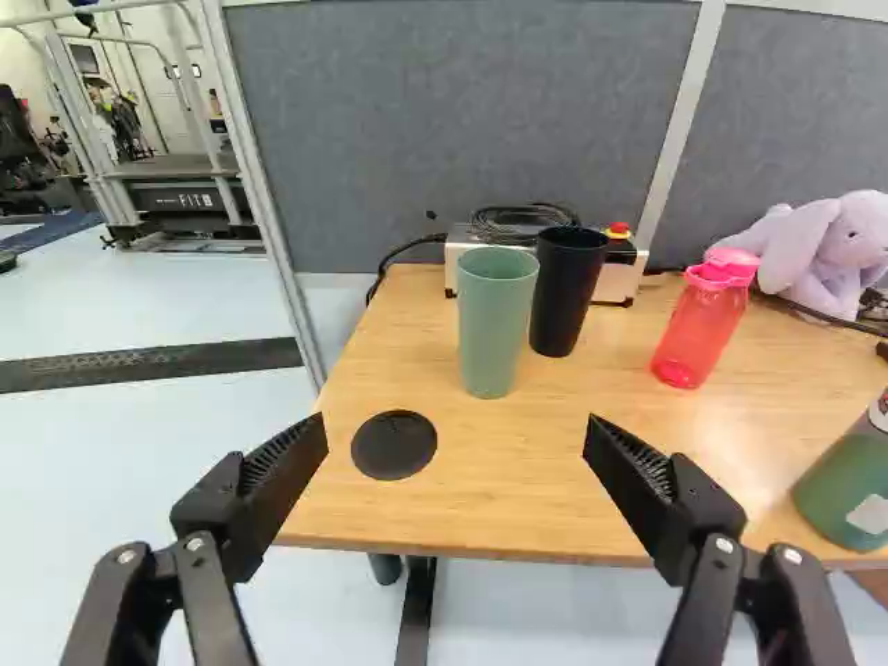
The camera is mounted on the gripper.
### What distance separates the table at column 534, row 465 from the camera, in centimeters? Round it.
I'd say 34cm.

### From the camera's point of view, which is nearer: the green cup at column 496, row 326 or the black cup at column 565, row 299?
The green cup is closer.

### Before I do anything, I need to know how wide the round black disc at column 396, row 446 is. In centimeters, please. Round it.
9cm or so.

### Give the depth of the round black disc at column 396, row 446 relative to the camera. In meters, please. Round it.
It's 0.36m away.

